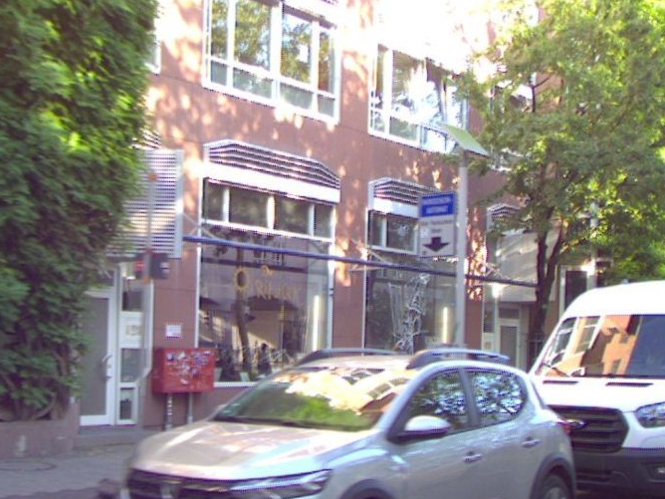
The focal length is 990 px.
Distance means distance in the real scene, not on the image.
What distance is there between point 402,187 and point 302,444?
663 inches

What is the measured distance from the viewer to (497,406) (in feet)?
26.1

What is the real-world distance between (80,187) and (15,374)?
252cm

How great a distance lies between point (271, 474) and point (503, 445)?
226 cm

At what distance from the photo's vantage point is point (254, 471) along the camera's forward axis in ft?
18.4

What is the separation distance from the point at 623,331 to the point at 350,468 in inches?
268

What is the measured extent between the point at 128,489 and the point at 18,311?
6.86m

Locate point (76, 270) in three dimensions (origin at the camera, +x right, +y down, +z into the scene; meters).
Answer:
(-3.42, 0.25, 12.90)

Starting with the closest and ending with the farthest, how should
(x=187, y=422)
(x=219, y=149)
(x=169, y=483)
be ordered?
(x=169, y=483)
(x=187, y=422)
(x=219, y=149)

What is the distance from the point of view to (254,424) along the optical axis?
6387mm

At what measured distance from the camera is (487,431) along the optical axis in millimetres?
7160

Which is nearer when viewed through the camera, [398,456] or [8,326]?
[398,456]

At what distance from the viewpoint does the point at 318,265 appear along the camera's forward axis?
2109cm

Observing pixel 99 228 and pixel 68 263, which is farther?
pixel 99 228

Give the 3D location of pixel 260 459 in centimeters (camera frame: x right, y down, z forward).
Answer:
(-41, 116, 561)

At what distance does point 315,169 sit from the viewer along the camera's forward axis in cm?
2018

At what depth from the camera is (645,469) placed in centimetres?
984

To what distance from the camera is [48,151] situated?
1185 cm

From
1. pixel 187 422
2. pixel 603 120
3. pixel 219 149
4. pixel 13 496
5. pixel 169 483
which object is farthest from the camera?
pixel 603 120

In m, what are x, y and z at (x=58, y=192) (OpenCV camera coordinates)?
(-3.38, -0.70, 11.98)

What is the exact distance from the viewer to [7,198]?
11348mm

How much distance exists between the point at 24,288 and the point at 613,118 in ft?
39.7

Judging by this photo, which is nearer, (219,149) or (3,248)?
(3,248)
